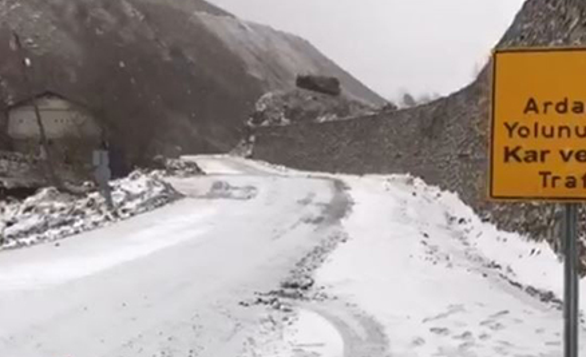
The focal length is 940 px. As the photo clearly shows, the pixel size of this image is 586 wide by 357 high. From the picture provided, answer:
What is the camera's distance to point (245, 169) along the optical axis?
43.3 meters

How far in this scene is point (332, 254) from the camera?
13.8 metres

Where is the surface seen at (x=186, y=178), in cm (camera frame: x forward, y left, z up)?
(2949, 328, -1)

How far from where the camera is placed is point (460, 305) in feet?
32.5

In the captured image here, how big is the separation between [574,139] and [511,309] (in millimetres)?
4616

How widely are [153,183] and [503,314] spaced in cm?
1430

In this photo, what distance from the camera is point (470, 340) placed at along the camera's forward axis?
824cm

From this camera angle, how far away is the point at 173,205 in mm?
20502

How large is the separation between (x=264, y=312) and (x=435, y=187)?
17.4 m

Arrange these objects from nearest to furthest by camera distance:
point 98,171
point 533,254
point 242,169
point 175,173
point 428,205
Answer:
point 533,254
point 98,171
point 428,205
point 175,173
point 242,169

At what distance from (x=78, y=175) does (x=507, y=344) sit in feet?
126

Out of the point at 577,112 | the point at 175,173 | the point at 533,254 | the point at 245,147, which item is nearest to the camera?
the point at 577,112

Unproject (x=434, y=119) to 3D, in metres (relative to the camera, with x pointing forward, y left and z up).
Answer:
(28.31, -4.27, 1.78)

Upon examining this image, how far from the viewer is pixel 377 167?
3667 centimetres

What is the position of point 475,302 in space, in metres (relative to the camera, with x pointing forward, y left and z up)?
(10.09, -1.98, -1.35)

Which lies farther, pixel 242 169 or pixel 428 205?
pixel 242 169

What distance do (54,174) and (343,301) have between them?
3183 centimetres

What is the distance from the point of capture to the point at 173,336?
8.38 meters

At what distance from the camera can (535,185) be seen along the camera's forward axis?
550 centimetres

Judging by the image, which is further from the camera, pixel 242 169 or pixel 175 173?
pixel 242 169

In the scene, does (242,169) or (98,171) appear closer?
(98,171)

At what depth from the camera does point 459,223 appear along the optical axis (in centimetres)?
1949

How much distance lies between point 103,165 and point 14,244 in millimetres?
3837
